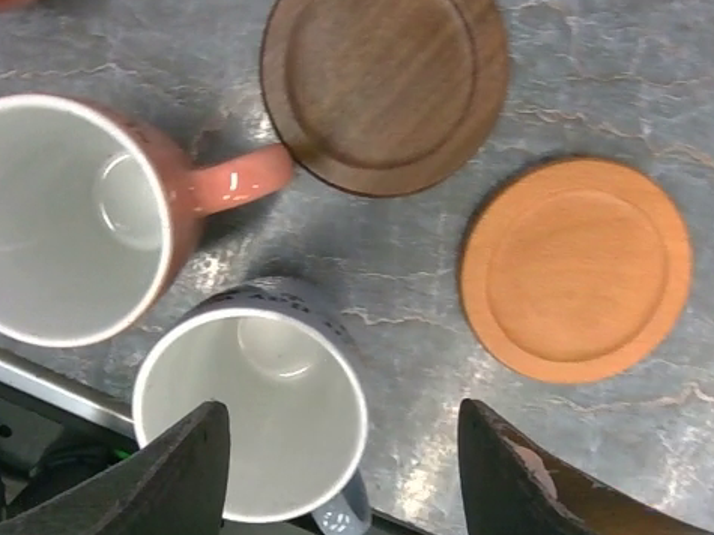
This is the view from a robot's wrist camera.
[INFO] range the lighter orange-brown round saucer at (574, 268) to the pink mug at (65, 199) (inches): 7.6
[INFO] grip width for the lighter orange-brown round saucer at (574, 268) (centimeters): 8.9
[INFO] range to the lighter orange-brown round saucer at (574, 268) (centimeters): 25.3
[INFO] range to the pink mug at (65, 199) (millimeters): 231
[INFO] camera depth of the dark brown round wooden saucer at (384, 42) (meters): 0.231
